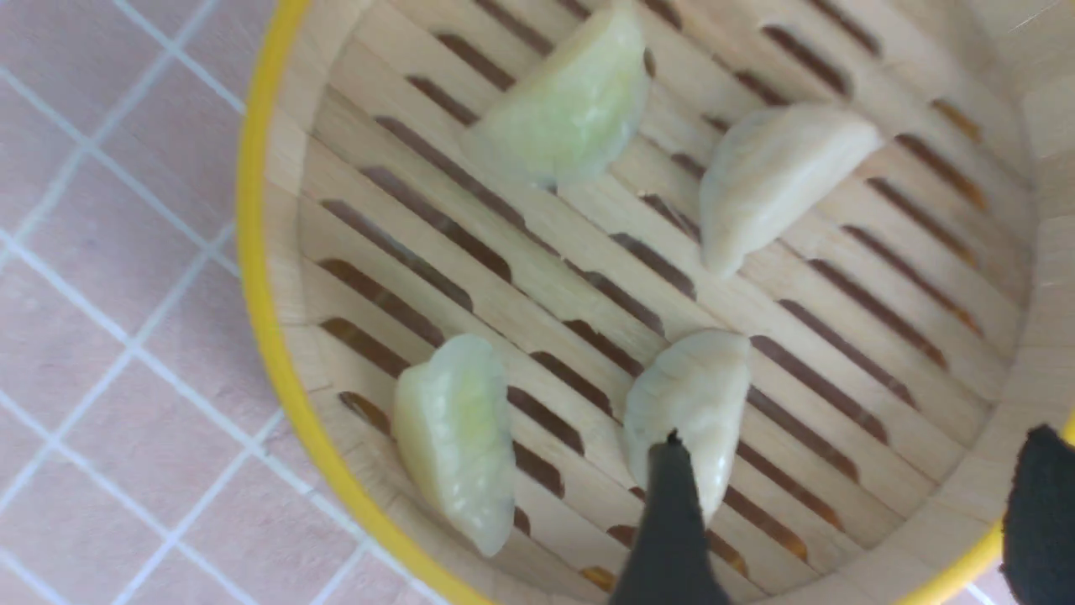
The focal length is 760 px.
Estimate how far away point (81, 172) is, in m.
0.223
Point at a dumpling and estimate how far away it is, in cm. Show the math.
Location: (449, 418)
Opposite edges: (443, 346), (462, 534)
Size in pixels = √((462 − 443)² + (534 − 346)²) = 189 px
True size ≈ 4.8 cm
Depth = focal length × true size ÷ size in pixels = 760 × 4.8 ÷ 189 = 19.3 cm
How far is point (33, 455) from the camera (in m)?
0.229
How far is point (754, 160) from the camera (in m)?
0.193
